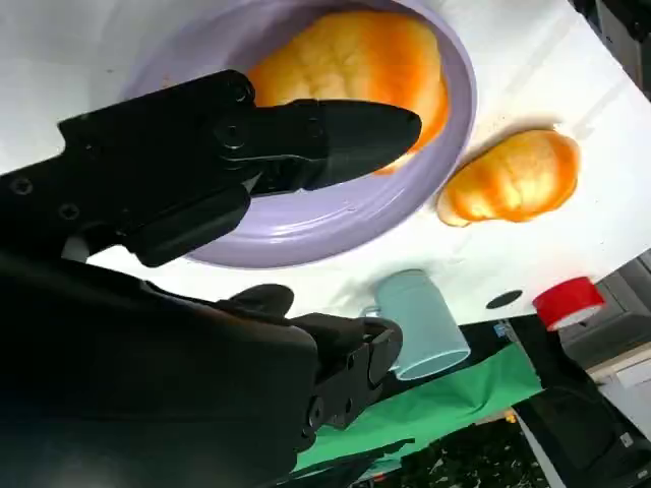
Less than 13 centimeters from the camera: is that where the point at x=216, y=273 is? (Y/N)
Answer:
N.
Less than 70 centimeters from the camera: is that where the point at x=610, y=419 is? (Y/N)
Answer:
N.
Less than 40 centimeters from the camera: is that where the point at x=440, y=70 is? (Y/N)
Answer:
Y.
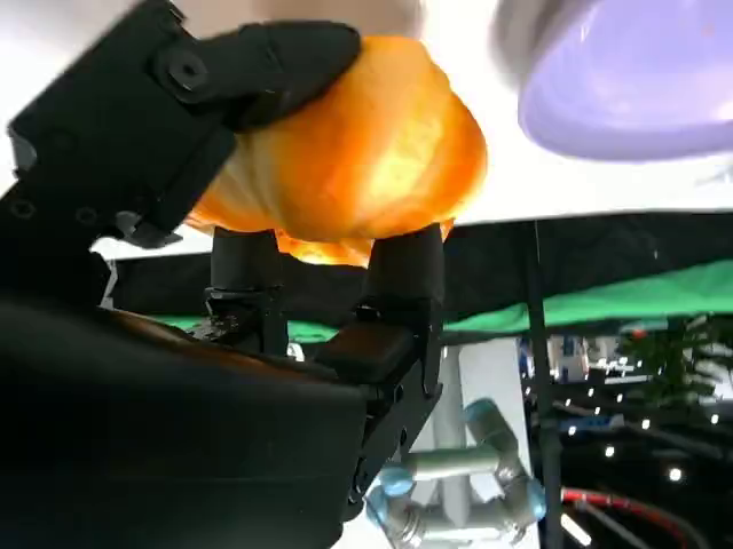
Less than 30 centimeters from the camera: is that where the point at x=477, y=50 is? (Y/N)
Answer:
Y.
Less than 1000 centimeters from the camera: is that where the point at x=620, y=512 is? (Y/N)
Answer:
Y.
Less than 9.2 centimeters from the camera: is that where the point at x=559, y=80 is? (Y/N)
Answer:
N.
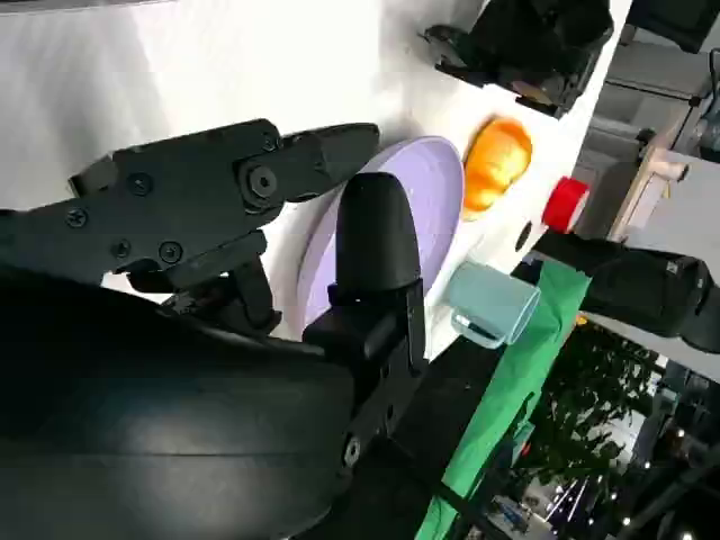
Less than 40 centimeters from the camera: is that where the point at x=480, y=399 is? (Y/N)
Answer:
N.
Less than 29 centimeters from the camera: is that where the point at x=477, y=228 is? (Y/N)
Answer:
N.
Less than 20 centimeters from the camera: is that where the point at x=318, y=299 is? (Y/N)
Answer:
N.
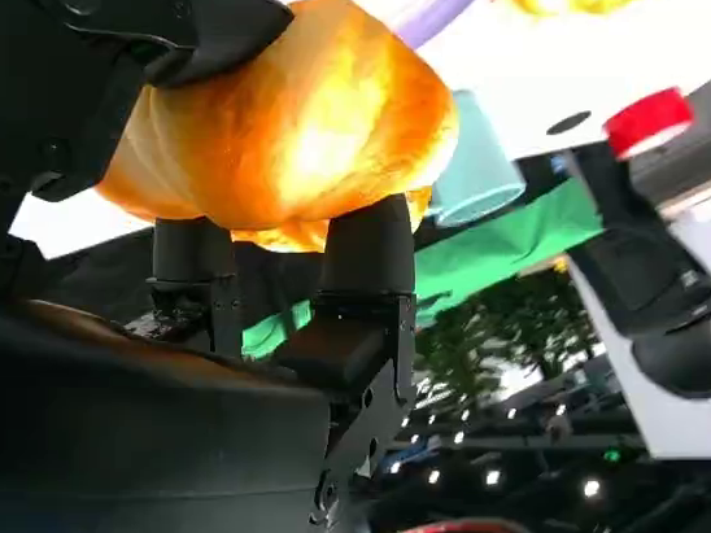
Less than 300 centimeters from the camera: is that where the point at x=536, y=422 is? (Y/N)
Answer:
N.
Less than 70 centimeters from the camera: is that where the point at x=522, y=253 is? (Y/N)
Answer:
N.
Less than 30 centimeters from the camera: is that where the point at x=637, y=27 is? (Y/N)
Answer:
N.
